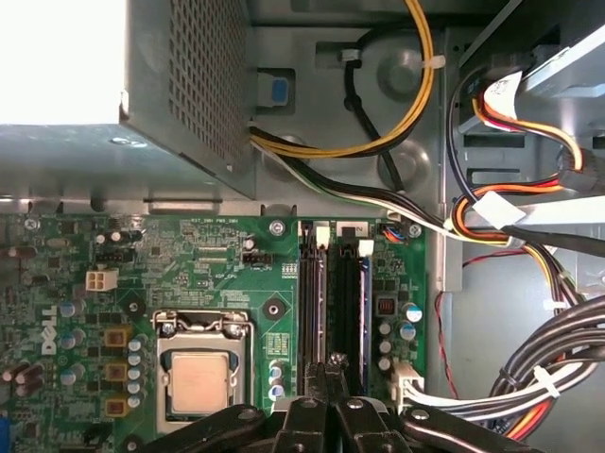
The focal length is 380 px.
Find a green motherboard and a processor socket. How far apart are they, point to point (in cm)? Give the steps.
Green motherboard: at (127, 310), depth ≈ 19.9 cm
Processor socket: at (204, 372), depth ≈ 19.3 cm
Difference in the image plane ≈ 5.3 cm
Depth difference = 19.9 - 19.3 = 0.6 cm
Distance = √(difference in the image plane² + depth difference²) = √(5.3² + 0.6²) = 5.3 cm
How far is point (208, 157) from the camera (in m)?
0.109
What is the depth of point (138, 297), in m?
0.199
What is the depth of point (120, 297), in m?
0.199
